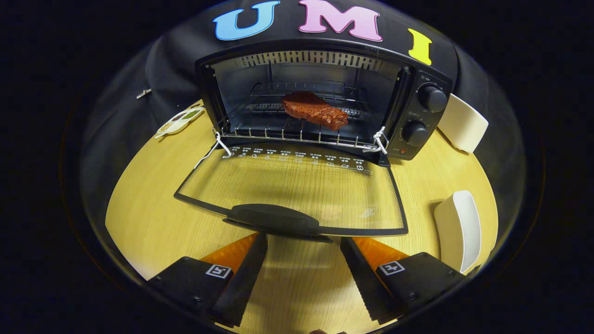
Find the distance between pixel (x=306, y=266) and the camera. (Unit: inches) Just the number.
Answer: 5.1
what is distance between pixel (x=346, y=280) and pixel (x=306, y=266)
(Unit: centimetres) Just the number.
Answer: 4.7
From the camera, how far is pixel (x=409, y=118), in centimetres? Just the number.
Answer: 14.2
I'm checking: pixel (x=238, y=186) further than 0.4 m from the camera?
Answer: No
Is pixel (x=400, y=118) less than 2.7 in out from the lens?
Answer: No
